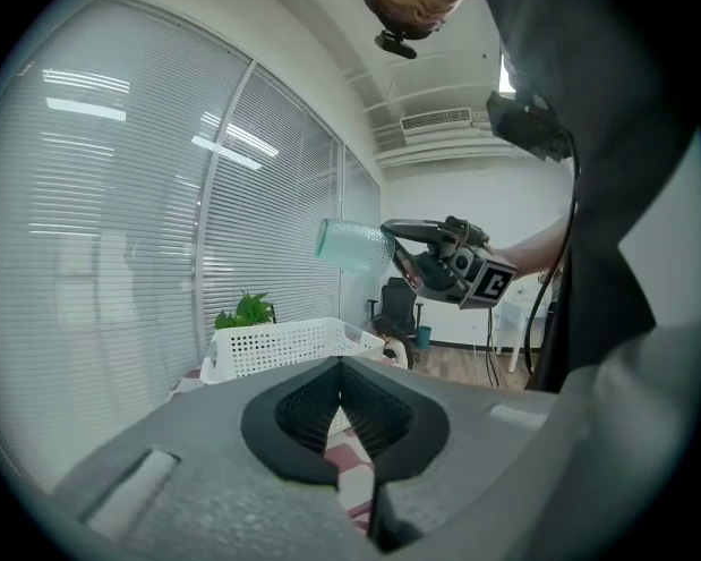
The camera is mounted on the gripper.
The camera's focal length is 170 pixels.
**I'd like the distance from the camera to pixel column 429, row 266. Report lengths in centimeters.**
Estimated at 23.5 centimeters.

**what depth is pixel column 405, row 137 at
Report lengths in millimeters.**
Its depth is about 1854 millimeters.

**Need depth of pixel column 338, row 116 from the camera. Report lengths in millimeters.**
Looks like 1333 millimeters.

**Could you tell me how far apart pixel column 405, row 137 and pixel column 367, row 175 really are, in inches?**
About 31.4 inches apart.

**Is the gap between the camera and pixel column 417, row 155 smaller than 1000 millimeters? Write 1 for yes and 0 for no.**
0

